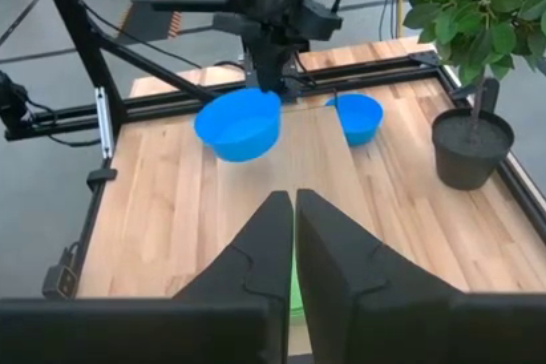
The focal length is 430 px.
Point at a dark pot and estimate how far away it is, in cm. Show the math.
Location: (469, 148)
Edges: (472, 112), (472, 189)
Size in the image = 189 − 112 = 77 px
True size ≈ 12.7 cm
Depth = focal length × true size / size in the image = 430 × 12.7 / 77 = 70.9 cm
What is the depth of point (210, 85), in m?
1.016
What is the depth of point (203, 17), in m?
3.151
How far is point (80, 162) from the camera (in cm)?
217.8
